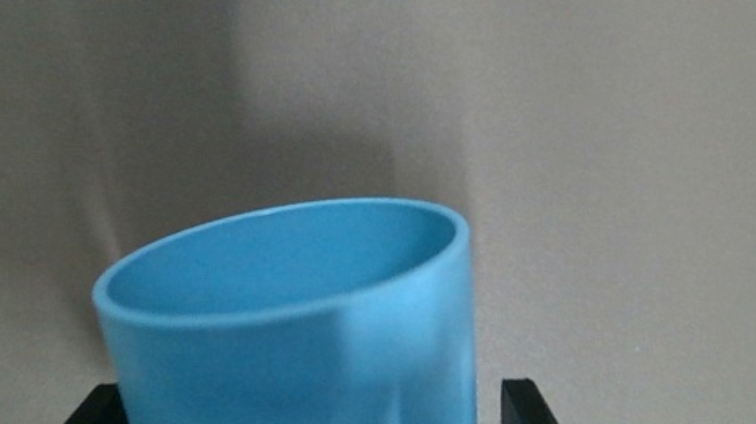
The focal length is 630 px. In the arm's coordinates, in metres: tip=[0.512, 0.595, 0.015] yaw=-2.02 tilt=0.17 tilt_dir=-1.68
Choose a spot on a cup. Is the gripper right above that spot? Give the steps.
Cup: pixel (299, 400)
Where the gripper would land: (318, 395)
Offset right in the image ≈ -0.008 m
Offset up in the image ≈ 0.022 m
Image right, in the arm's axes = (cos(yaw), sin(yaw)) = (cos(-2.02), sin(-2.02)) = (-0.434, -0.901)
Image up, in the arm's axes = (-sin(yaw), cos(yaw)) = (0.901, -0.434)
Move = offset right × image right + offset up × image up = -0.008 × (-0.434, -0.901) + 0.022 × (0.901, -0.434) = (0.023, -0.002) m
New position = tip + move = (0.512, 0.595) + (0.023, -0.002) = (0.535, 0.593) m
Distance to move = √(0.023² + (-0.002)²) = 0.023 m
Lined up (within 0.02 m)? 0.023 ≥ 0.02, so no
